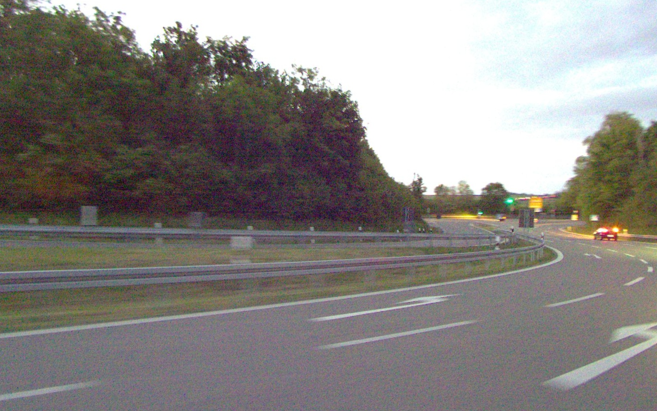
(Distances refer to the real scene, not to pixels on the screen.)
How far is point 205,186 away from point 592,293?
2101 centimetres

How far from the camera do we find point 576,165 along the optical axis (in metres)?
83.8

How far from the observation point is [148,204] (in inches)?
996

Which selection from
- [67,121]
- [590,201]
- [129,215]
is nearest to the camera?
[129,215]

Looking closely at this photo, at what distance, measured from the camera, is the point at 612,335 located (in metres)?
6.79

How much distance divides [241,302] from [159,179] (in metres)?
18.9

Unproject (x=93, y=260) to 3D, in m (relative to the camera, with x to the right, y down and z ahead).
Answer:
(-5.81, 1.29, 10.35)

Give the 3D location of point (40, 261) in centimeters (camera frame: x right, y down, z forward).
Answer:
(-669, 124, 963)

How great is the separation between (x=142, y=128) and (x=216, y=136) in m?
5.33

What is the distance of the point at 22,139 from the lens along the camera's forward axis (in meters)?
22.1

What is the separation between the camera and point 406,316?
25.9ft

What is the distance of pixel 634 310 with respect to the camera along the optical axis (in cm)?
896

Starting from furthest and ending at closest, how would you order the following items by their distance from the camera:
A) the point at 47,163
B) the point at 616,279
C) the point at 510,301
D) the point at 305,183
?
the point at 305,183 → the point at 47,163 → the point at 616,279 → the point at 510,301

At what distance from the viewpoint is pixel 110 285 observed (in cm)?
740

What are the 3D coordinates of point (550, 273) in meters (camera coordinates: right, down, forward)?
(8.37, 2.48, 17.00)

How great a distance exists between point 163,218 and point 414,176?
6106cm

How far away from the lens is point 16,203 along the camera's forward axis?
2187cm

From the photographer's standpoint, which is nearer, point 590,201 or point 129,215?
point 129,215

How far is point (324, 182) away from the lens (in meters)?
34.0

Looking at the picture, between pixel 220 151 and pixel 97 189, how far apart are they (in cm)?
1051

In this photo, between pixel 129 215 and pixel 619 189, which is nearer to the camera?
pixel 129 215

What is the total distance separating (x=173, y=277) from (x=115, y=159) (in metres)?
18.3

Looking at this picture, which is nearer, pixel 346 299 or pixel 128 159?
pixel 346 299
